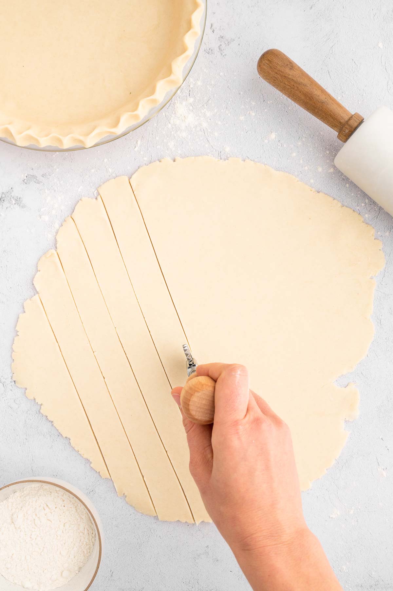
Operator: Estimate the rolled out pie dough at pixel (205, 296)'s real width, not how big it looks in the image.
Robot: 13.0 inches
